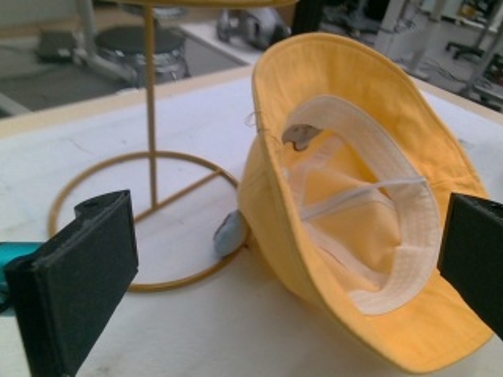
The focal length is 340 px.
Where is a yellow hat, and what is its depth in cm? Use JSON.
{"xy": [345, 198], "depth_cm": 28.3}
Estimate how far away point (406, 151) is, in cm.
29.0
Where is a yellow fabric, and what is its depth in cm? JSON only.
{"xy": [429, 333], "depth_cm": 20.3}
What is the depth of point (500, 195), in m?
0.379
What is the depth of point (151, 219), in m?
0.278
